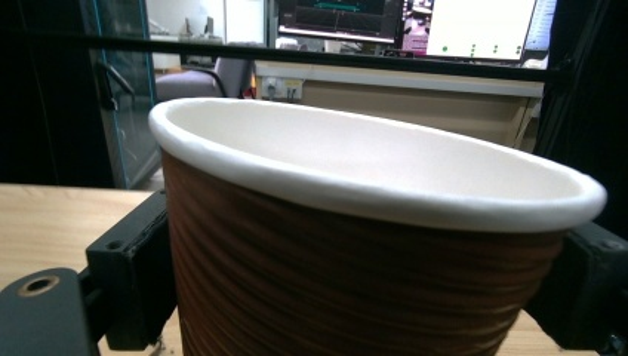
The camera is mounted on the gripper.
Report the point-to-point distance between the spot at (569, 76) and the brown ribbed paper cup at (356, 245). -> About 52.1 inches
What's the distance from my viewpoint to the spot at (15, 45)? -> About 41.4 inches
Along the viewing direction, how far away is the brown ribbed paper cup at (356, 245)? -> About 1.8 inches
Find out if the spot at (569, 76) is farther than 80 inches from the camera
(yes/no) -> No
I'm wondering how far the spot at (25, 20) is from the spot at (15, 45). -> About 3.9 inches
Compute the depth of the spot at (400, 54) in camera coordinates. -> About 66.0 inches
